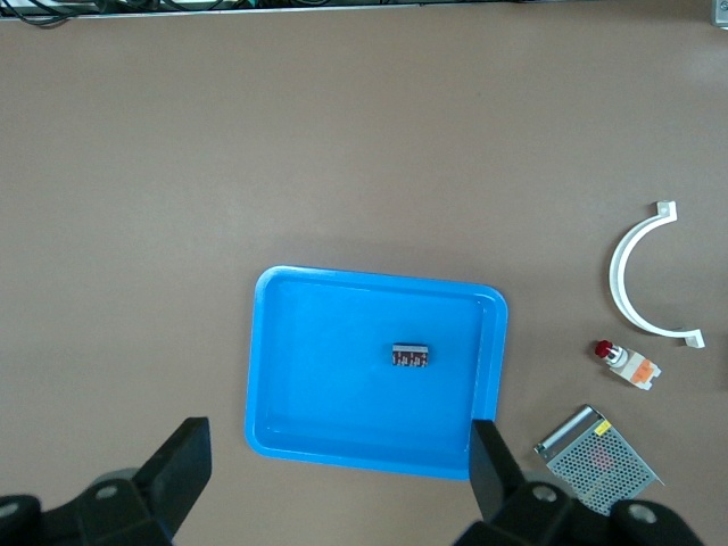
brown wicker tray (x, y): no brown wicker tray in this image
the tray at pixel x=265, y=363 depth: 60.7 centimeters
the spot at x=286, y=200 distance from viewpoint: 60.4 centimeters
